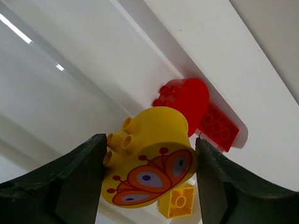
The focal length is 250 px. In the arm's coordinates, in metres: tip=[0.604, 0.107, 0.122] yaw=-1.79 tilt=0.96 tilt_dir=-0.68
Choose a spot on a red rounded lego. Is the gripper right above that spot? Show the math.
Red rounded lego: pixel (186, 96)
Going straight down, the gripper lands at: (149, 142)
Offset right in the image ≈ 0.075 m
Offset up in the image ≈ 0.029 m
Image right, in the arm's axes = (cos(yaw), sin(yaw)) = (cos(-1.79), sin(-1.79)) = (-0.217, -0.976)
Image up, in the arm's axes = (-sin(yaw), cos(yaw)) = (0.976, -0.217)
Move = offset right × image right + offset up × image up = 0.075 × (-0.217, -0.976) + 0.029 × (0.976, -0.217) = (0.012, -0.079) m
Target = tip + move = (0.604, 0.107) + (0.012, -0.079) = (0.616, 0.028) m
Length of the move = √(0.012² + (-0.079)²) = 0.080 m
Lined up (within 0.02 m)? 0.080 ≥ 0.02, so no
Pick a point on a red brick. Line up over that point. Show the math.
Red brick: pixel (218, 128)
Going straight down, the gripper lands at: (149, 142)
Offset right in the image ≈ 0.131 m
Offset up in the image ≈ -0.006 m (measured in the arm's xy plane; from this camera angle, the point appears above the landing spot)
Image right, in the arm's axes = (cos(yaw), sin(yaw)) = (cos(-1.79), sin(-1.79)) = (-0.217, -0.976)
Image up, in the arm's axes = (-sin(yaw), cos(yaw)) = (0.976, -0.217)
Move = offset right × image right + offset up × image up = 0.131 × (-0.217, -0.976) + (-0.006) × (0.976, -0.217) = (-0.034, -0.127) m
Target = tip + move = (0.604, 0.107) + (-0.034, -0.127) = (0.570, -0.020) m
Length of the move = √((-0.034)² + (-0.127)²) = 0.131 m
Lined up before moving (within 0.02 m)? 0.131 ≥ 0.02, so no
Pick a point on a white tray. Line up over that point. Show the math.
White tray: pixel (52, 87)
Going straight down, the gripper lands at: (149, 142)
Offset right in the image ≈ -0.039 m
Offset up in the image ≈ 0.035 m
Image right, in the arm's axes = (cos(yaw), sin(yaw)) = (cos(-1.79), sin(-1.79)) = (-0.217, -0.976)
Image up, in the arm's axes = (-sin(yaw), cos(yaw)) = (0.976, -0.217)
Move = offset right × image right + offset up × image up = -0.039 × (-0.217, -0.976) + 0.035 × (0.976, -0.217) = (0.043, 0.030) m
Target = tip + move = (0.604, 0.107) + (0.043, 0.030) = (0.647, 0.137) m
Length of the move = √(0.043² + 0.030²) = 0.052 m
Lined up before moving (within 0.02 m)? 0.052 ≥ 0.02, so no
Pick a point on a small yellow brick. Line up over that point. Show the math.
Small yellow brick: pixel (177, 202)
Going straight down, the gripper lands at: (149, 142)
Offset right in the image ≈ 0.079 m
Offset up in the image ≈ -0.082 m
Image right, in the arm's axes = (cos(yaw), sin(yaw)) = (cos(-1.79), sin(-1.79)) = (-0.217, -0.976)
Image up, in the arm's axes = (-sin(yaw), cos(yaw)) = (0.976, -0.217)
Move = offset right × image right + offset up × image up = 0.079 × (-0.217, -0.976) + (-0.082) × (0.976, -0.217) = (-0.097, -0.059) m
Target = tip + move = (0.604, 0.107) + (-0.097, -0.059) = (0.507, 0.048) m
Length of the move = √((-0.097)² + (-0.059)²) = 0.114 m
Lined up before moving (within 0.02 m)? 0.114 ≥ 0.02, so no
